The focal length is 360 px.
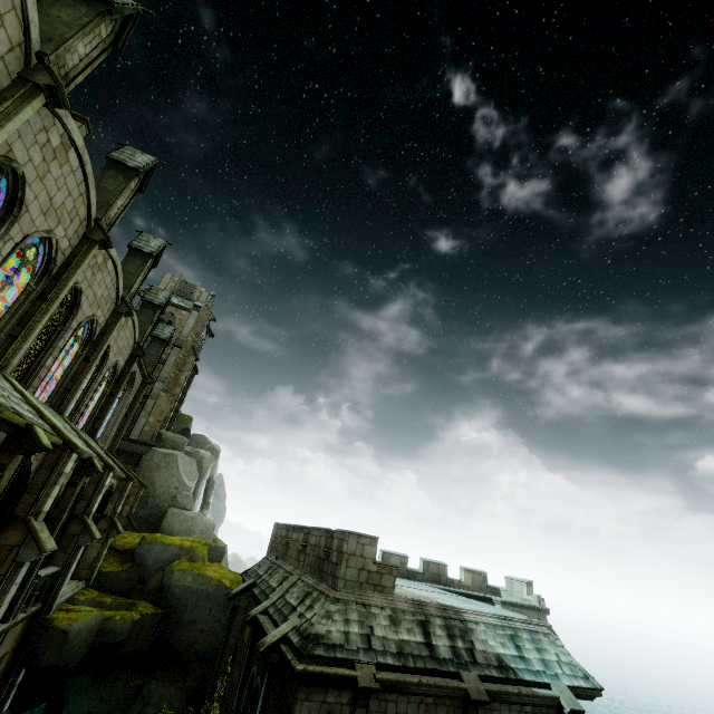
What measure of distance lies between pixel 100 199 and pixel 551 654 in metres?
25.3

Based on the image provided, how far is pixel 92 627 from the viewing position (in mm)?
15289

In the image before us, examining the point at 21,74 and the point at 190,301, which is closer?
the point at 21,74

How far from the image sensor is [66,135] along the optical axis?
11148 millimetres

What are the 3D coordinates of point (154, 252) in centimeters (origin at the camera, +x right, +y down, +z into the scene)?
(-1180, -608, 2080)

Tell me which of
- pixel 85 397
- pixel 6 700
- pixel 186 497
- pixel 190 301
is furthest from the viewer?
pixel 190 301

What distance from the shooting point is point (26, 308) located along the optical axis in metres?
12.1

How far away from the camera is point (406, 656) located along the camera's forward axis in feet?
37.2

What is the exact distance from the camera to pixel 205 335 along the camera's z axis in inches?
1578

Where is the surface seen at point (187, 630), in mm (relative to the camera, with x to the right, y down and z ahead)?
(-9321, 15104, 19688)

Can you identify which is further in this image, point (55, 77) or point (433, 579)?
point (433, 579)

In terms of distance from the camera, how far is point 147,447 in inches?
1179

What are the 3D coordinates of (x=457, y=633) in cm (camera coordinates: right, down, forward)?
(362, 991, 1281)

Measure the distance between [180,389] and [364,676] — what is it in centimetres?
2962

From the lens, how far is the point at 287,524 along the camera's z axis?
2192 centimetres

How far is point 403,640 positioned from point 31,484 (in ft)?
41.1

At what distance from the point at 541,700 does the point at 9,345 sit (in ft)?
69.7

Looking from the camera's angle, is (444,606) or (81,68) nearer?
(81,68)

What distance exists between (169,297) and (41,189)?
53.2 feet

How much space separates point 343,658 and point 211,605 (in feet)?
43.9

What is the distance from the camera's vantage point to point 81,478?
537 inches

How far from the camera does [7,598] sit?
9719mm

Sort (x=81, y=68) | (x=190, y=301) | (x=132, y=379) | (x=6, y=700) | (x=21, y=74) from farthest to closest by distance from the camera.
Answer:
(x=190, y=301), (x=132, y=379), (x=6, y=700), (x=81, y=68), (x=21, y=74)
